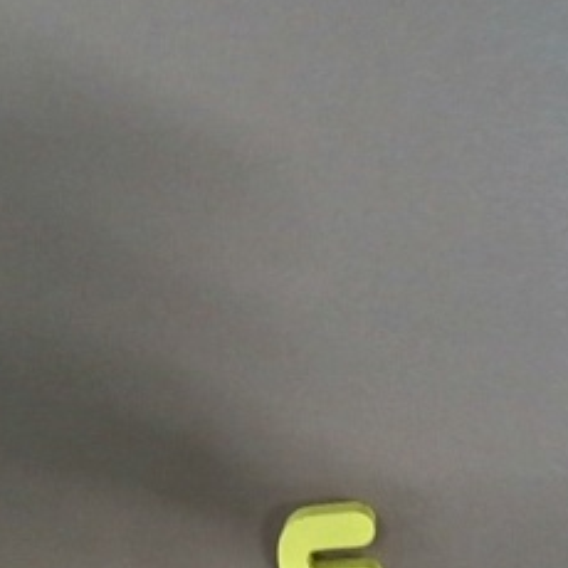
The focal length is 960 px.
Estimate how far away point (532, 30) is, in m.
0.210
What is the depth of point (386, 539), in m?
0.234
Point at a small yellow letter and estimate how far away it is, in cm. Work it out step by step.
Position in the image: (332, 556)
Endpoints: (277, 562), (370, 550)
Span in pixels = √((370 − 277)² + (562 − 550)²) = 94 px
Real span ≈ 2.3 cm
Depth = focal length × real span / span in pixels = 960 × 2.3 / 94 = 23.5 cm
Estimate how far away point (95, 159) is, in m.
0.225
